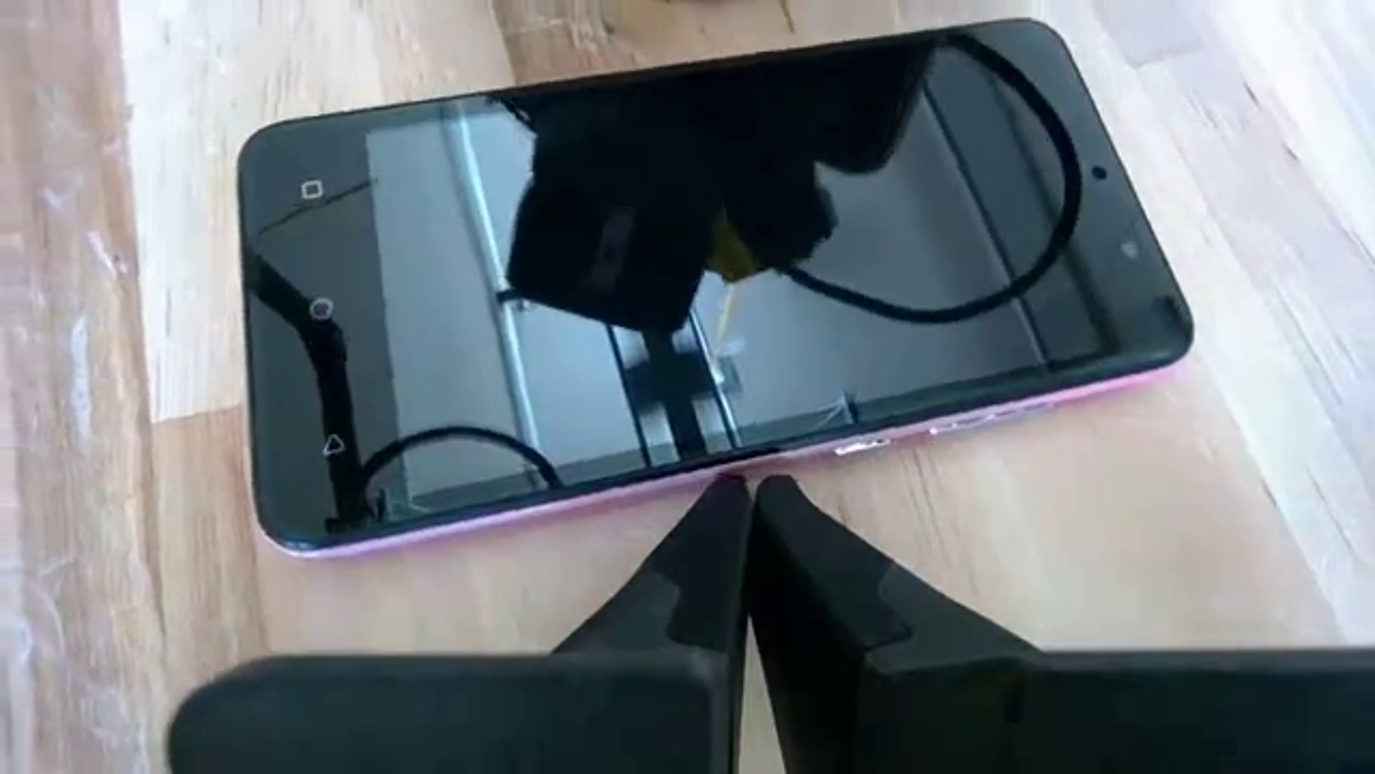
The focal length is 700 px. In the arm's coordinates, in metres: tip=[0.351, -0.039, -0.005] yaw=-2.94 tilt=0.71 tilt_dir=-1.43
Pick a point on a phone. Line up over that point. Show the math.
Phone: at (832, 205)
Where the gripper would land: (741, 515)
Gap right in the picture: about 0.018 m
Gap up in the picture: about 0.057 m
Picture right, in the arm's axes = (cos(yaw), sin(yaw)) = (cos(-2.94), sin(-2.94)) = (-0.980, -0.200)
Picture up, in the arm's axes = (-sin(yaw), cos(yaw)) = (0.200, -0.980)
Move = gap right * picture right + gap up * picture up = 0.018 * (-0.980, -0.200) + 0.057 * (0.200, -0.980) = (-0.006, -0.059) m
Goal = tip + move = (0.351, -0.039) + (-0.006, -0.059) = (0.345, -0.098) m
Distance to move = sqrt((-0.006)^2 + (-0.059)^2) = 0.059 m
Already lined up (within 0.02 m)? 0.059 >= 0.02, so no
